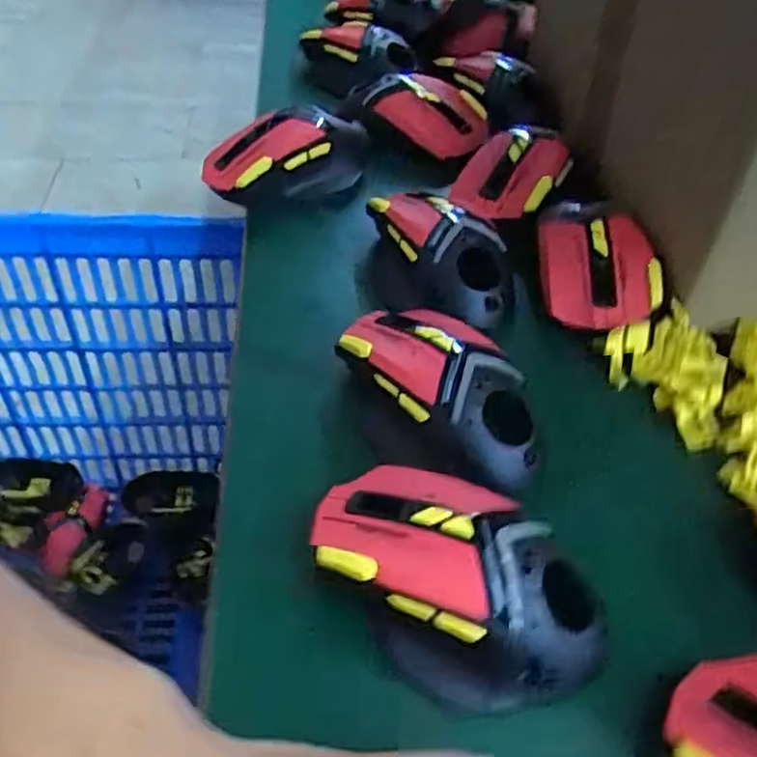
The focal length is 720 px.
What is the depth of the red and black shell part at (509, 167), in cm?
46.2
